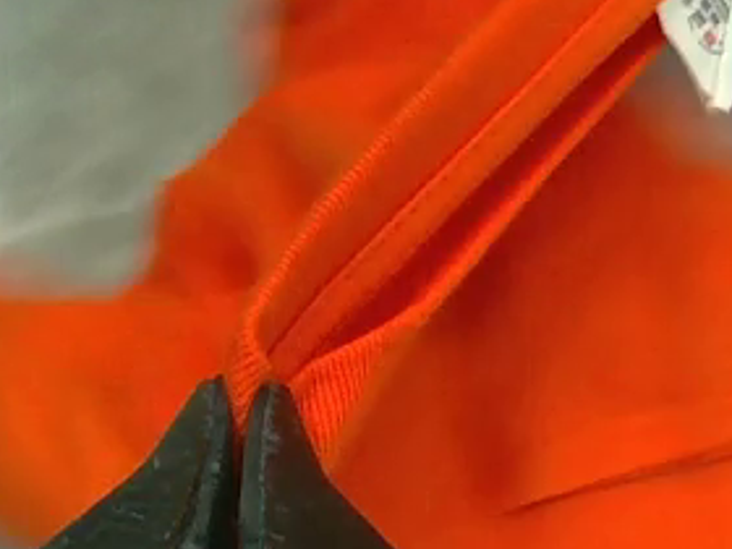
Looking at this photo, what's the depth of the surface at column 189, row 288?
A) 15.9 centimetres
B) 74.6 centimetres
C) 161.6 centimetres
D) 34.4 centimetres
D
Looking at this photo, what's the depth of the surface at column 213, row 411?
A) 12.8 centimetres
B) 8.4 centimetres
A
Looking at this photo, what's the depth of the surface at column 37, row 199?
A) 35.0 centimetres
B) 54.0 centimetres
A
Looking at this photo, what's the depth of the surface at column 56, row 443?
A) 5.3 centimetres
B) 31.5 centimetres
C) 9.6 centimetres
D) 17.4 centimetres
B
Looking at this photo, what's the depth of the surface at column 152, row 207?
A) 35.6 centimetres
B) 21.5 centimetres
A
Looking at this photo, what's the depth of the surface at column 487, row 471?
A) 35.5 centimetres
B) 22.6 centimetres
A
